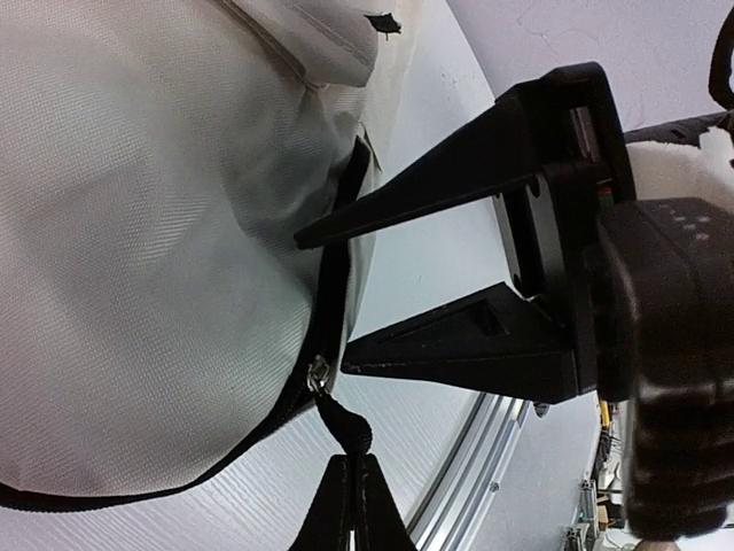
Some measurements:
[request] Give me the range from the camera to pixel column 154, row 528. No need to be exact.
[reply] The depth is 14 centimetres.
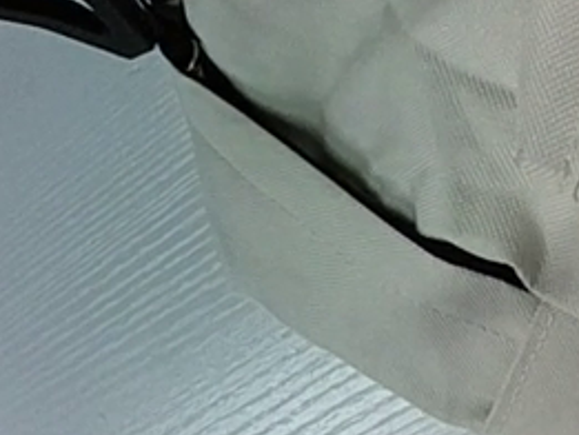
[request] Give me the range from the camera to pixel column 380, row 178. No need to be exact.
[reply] The depth is 19 centimetres.
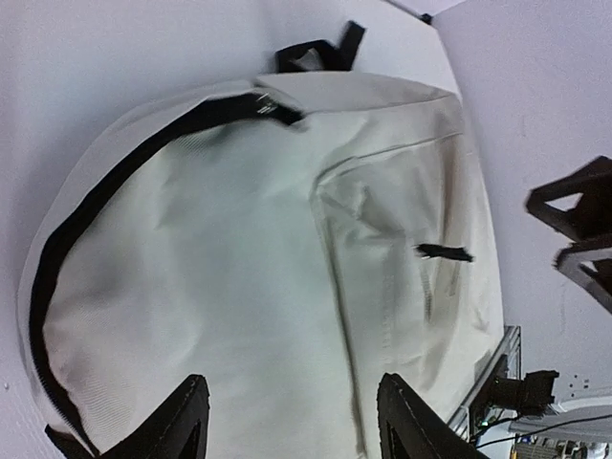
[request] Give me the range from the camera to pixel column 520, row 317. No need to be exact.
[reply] The depth is 60 centimetres.
